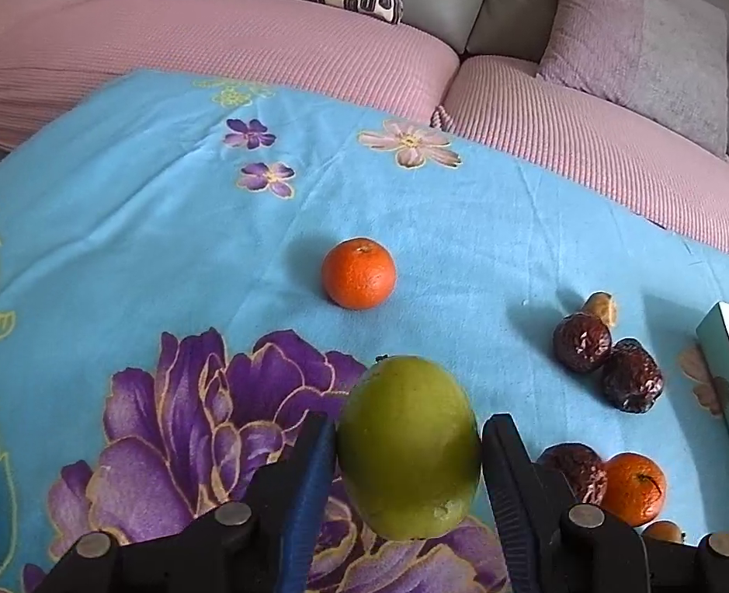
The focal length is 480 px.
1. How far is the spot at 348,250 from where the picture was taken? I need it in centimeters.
24.1 cm.
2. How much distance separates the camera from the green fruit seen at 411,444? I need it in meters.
0.099 m.
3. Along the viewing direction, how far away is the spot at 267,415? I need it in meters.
0.188 m.
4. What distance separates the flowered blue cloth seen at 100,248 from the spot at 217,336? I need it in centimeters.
9.2 cm.
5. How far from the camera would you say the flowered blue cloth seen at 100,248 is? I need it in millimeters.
232 mm.
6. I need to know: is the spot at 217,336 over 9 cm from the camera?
Yes.
